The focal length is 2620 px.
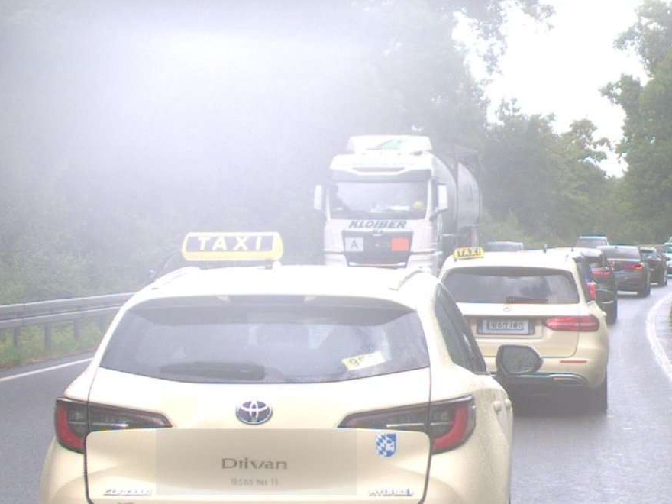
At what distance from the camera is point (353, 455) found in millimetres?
9035

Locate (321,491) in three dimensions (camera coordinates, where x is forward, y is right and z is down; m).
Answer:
(9.19, -0.05, 0.84)

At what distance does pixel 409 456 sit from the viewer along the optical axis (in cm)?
908

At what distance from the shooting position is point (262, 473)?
912cm

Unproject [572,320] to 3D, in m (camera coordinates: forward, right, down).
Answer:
(22.87, 2.07, 0.59)

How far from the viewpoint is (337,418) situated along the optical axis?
9.07 metres

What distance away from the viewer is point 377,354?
9951mm

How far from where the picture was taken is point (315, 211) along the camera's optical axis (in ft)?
262

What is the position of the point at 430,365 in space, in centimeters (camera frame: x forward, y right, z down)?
(932, 34, 40)

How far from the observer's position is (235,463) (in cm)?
910

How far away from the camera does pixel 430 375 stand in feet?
30.5

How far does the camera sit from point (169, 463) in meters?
9.10
